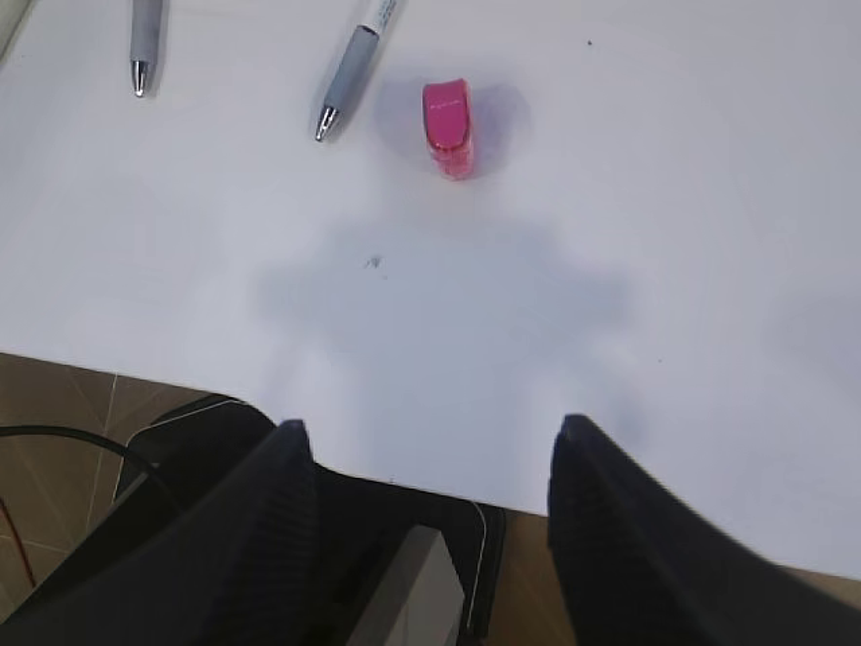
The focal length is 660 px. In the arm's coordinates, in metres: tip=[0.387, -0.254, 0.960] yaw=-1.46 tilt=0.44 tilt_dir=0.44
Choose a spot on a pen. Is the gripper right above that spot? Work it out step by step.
Pen: pixel (357, 59)
Spot straight below the gripper: (478, 349)
Offset right in the image: about -0.056 m
Offset up in the image: about 0.133 m
Image right, in the arm's axes = (cos(yaw), sin(yaw)) = (cos(-1.46), sin(-1.46)) = (0.111, -0.994)
Image up, in the arm's axes = (-sin(yaw), cos(yaw)) = (0.994, 0.111)
Move = offset right * image right + offset up * image up = -0.056 * (0.111, -0.994) + 0.133 * (0.994, 0.111) = (0.126, 0.070) m
Target = tip + move = (0.387, -0.254) + (0.126, 0.070) = (0.513, -0.184) m
Distance to move = sqrt(0.126^2 + 0.070^2) = 0.144 m
Lined up (within 0.02 m)? 0.144 >= 0.02, so no
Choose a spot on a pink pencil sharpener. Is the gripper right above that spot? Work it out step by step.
Pink pencil sharpener: pixel (447, 113)
Spot straight below the gripper: (478, 349)
Offset right in the image: about -0.011 m
Offset up in the image: about 0.099 m
Image right, in the arm's axes = (cos(yaw), sin(yaw)) = (cos(-1.46), sin(-1.46)) = (0.111, -0.994)
Image up, in the arm's axes = (-sin(yaw), cos(yaw)) = (0.994, 0.111)
Move = offset right * image right + offset up * image up = -0.011 * (0.111, -0.994) + 0.099 * (0.994, 0.111) = (0.097, 0.022) m
Target = tip + move = (0.387, -0.254) + (0.097, 0.022) = (0.484, -0.232) m
Distance to move = sqrt(0.097^2 + 0.022^2) = 0.099 m
Lined up (within 0.02 m)? 0.099 >= 0.02, so no
